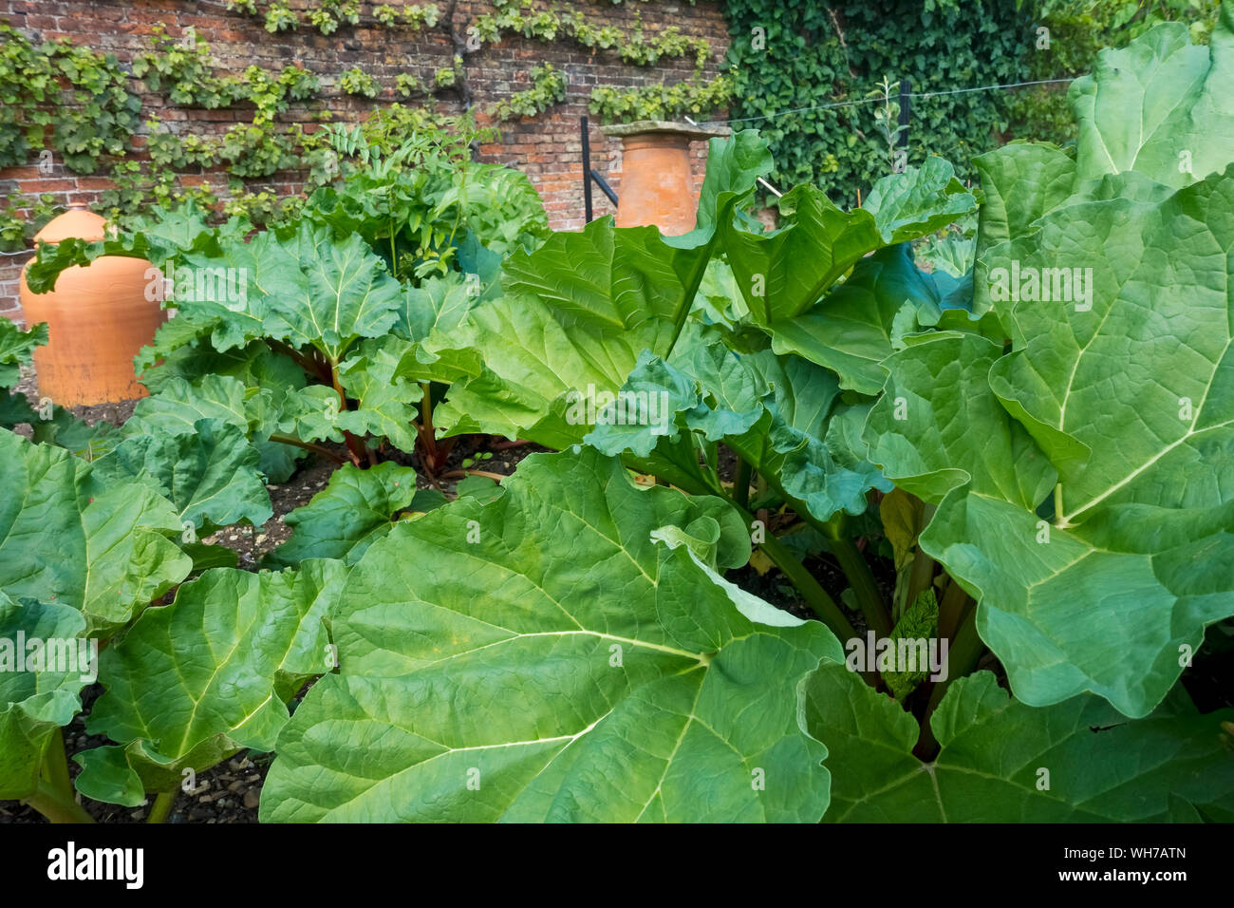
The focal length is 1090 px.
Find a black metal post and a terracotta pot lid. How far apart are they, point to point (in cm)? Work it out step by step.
Black metal post: pixel (587, 168), depth ≈ 475.1 cm
Terracotta pot lid: pixel (663, 130), depth ≈ 359.0 cm
Offset in the image plane ≈ 33.4 cm
Depth offset = 475.1 − 359.0 = 116.1 cm
Straight-line distance = √(offset in the image plane² + depth offset²) = √(33.4² + 116.1²) = 120.8 cm
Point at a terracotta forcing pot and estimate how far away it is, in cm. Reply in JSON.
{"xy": [90, 321], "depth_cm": 297.9}
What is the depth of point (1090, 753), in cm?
141.2
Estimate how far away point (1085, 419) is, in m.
1.495
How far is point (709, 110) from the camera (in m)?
5.986
